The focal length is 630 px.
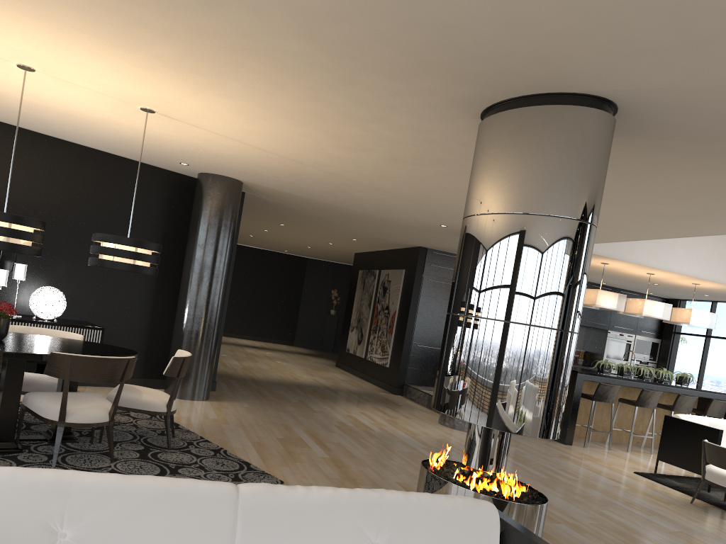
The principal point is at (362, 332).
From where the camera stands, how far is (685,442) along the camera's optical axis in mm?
7497

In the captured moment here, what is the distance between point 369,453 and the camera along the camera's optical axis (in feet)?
20.7

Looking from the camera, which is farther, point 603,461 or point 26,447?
point 603,461

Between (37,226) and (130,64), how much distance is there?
4.40 feet

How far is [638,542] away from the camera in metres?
4.81

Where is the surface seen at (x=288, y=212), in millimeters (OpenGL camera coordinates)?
(-1171, 1865, -9795)

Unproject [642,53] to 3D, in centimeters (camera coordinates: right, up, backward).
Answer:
(123, 123, -276)

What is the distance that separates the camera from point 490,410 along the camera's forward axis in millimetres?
3432

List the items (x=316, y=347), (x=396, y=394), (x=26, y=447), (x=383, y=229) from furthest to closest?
(x=316, y=347), (x=396, y=394), (x=383, y=229), (x=26, y=447)

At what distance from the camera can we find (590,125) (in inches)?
130

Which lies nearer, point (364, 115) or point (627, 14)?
point (627, 14)

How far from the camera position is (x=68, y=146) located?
6928 millimetres

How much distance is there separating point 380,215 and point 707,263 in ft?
16.8

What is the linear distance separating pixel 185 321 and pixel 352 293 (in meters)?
7.32

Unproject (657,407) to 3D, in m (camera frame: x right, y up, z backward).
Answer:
(4.78, -1.23, -10.16)

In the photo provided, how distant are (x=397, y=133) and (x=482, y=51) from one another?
161cm

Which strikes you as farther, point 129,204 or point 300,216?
point 300,216

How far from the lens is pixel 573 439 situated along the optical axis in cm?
957

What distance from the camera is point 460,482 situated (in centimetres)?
364

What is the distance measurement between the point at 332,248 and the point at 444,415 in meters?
7.00

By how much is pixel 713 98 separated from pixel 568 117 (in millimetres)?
684

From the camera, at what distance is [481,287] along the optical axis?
140 inches

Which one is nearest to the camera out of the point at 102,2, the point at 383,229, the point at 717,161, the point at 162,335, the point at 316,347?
the point at 102,2
